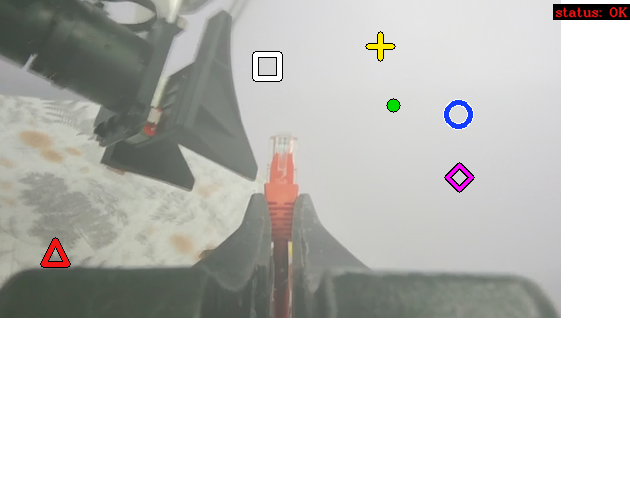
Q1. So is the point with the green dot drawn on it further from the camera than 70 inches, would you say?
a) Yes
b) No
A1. b)

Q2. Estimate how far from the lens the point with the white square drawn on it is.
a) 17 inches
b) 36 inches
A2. b)

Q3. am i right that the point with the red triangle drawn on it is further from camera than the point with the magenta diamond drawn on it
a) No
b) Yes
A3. a)

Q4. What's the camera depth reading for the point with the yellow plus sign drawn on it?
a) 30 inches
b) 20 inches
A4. a)

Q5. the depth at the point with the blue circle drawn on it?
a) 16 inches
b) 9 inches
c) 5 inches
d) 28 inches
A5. d)

